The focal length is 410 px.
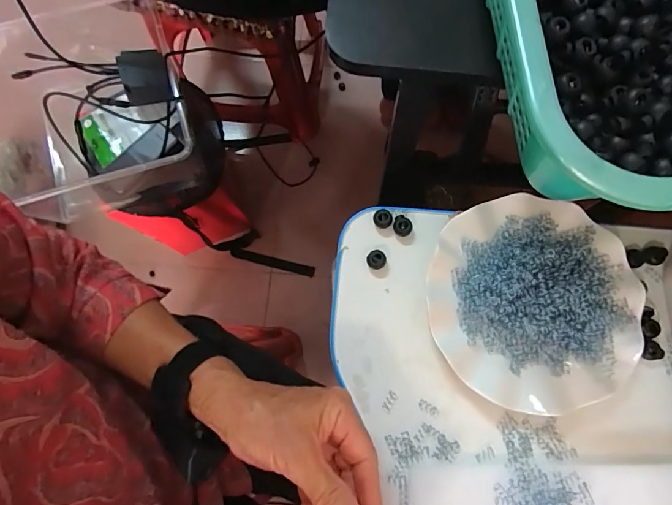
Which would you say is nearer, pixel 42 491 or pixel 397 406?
pixel 42 491

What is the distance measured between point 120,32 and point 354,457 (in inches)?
32.59

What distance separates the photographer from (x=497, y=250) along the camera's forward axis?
36.1 cm

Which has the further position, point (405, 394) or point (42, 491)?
point (405, 394)

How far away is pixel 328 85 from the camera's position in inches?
45.56

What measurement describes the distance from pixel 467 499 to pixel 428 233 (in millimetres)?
225

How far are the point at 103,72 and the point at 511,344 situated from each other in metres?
0.789

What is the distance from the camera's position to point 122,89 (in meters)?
0.750

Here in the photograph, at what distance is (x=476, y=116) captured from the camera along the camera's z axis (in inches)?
19.06

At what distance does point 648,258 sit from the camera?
0.367m

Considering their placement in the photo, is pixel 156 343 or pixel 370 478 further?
pixel 156 343

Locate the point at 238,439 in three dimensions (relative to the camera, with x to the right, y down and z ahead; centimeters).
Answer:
(-6.4, 12.6, 28.4)

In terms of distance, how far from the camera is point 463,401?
0.352 m

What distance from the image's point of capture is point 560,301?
332 mm

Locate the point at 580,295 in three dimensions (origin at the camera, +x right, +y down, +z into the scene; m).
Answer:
(0.203, 0.035, 0.329)

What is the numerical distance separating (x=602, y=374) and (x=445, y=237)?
6.81 inches

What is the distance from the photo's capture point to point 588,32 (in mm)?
271

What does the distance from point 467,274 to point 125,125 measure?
70.2cm

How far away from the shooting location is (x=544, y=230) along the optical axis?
0.363m

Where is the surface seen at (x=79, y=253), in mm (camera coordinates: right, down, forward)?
(-212, 1, 357)

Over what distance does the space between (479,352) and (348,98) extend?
96.9 centimetres
